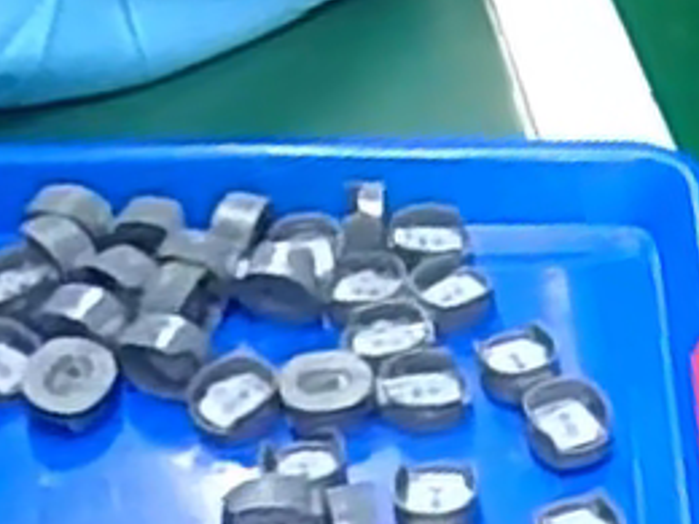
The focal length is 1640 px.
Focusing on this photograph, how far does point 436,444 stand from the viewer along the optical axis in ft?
1.655

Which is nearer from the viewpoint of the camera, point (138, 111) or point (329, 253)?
point (329, 253)

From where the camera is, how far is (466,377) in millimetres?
515

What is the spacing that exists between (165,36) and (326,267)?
0.154m

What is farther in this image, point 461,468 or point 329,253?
point 329,253

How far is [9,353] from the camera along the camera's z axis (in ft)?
1.771

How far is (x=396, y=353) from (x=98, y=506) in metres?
0.100

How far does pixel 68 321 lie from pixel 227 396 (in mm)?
55

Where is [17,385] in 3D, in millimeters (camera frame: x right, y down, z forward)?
(-101, 39, 536)

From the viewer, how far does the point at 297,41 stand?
0.698 metres

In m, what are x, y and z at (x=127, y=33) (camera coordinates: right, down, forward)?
(-0.084, -0.089, 0.664)

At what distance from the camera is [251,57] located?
0.689 m

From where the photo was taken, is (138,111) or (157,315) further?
(138,111)

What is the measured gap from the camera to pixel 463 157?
0.575 meters

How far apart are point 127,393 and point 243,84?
0.647ft

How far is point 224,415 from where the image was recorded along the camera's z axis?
522 millimetres

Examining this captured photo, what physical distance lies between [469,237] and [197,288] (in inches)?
3.75

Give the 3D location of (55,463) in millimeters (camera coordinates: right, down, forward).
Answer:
(-87, 61, 519)

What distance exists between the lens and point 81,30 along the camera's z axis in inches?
25.85

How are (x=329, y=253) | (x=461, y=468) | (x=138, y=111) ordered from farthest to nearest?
(x=138, y=111) → (x=329, y=253) → (x=461, y=468)

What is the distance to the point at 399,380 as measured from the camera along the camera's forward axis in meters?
0.517

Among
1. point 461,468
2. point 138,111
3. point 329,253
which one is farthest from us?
point 138,111

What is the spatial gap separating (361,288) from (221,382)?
0.197 ft
